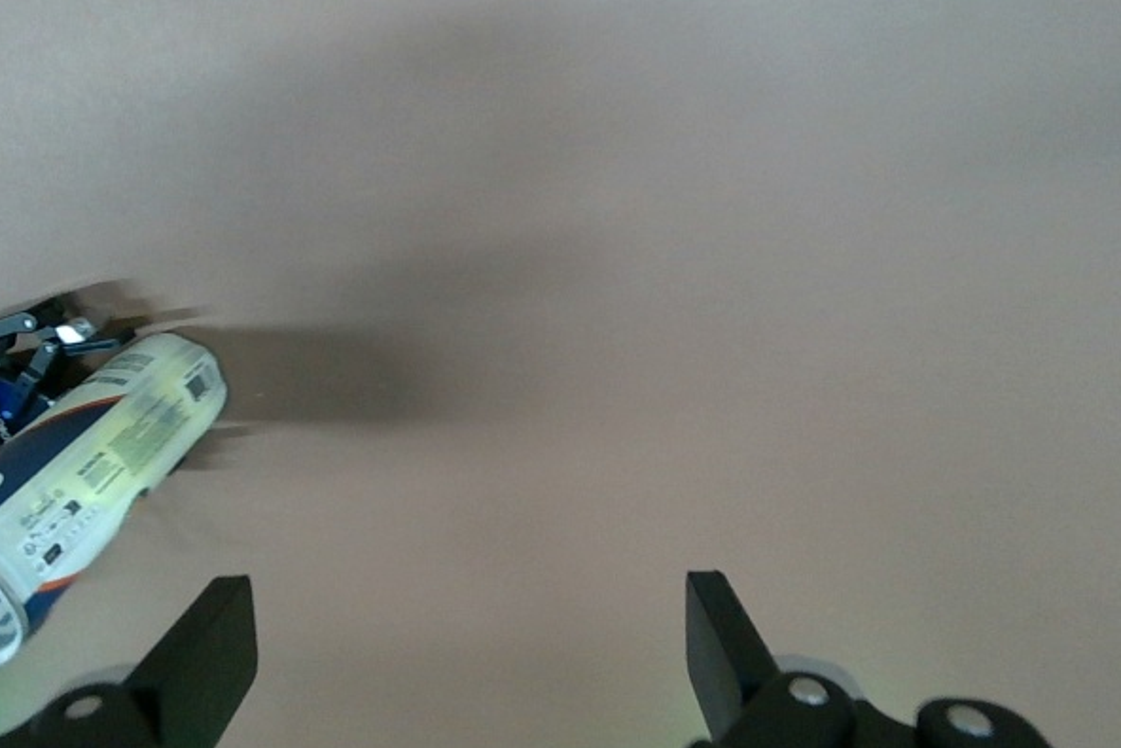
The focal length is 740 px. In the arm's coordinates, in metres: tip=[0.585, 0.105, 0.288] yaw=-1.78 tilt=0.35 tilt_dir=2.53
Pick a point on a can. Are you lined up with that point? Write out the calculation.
Can: pixel (4, 538)
Going straight down, the gripper lands at: (566, 214)
Error right in the image: about -0.221 m
Error up in the image: about -0.091 m
Image right, in the arm's axes = (cos(yaw), sin(yaw)) = (cos(-1.78), sin(-1.78)) = (-0.208, -0.978)
Image up, in the arm's axes = (-sin(yaw), cos(yaw)) = (0.978, -0.208)
Move = error right * image right + error up * image up = -0.221 * (-0.208, -0.978) + (-0.091) * (0.978, -0.208) = (-0.043, 0.235) m
Target = tip + move = (0.585, 0.105) + (-0.043, 0.235) = (0.542, 0.340) m
Length of the move = sqrt((-0.043)^2 + 0.235^2) = 0.239 m
Lined up (within 0.02 m)? 0.239 >= 0.02, so no
